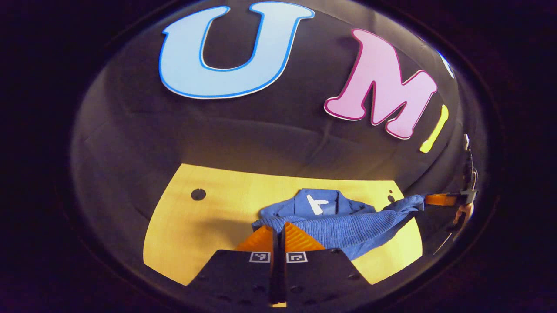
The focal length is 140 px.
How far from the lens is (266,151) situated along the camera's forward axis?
0.426 m

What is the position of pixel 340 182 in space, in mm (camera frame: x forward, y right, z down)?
(572, 276, 110)

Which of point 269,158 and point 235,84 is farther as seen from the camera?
point 269,158

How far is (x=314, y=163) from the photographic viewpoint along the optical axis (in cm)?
48.6

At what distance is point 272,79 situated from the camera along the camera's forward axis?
23.8 centimetres

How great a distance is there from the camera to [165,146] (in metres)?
0.372

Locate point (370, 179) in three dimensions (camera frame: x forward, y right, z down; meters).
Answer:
(0.586, 0.462, 0.107)

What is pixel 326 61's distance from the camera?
0.199 metres

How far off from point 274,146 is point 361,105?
280 millimetres

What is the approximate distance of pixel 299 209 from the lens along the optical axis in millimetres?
428

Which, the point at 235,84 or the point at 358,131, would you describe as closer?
the point at 235,84

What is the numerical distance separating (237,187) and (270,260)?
429mm

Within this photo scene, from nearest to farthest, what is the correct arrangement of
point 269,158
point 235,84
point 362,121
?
point 235,84 < point 362,121 < point 269,158

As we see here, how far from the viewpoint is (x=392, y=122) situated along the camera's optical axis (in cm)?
30.7

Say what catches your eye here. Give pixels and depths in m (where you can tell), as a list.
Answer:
- blue corduroy shirt (343, 224)
- wooden table (196, 226): 0.323 m

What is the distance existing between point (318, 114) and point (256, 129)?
163 millimetres

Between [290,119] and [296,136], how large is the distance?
0.066m

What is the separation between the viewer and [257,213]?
0.407 meters
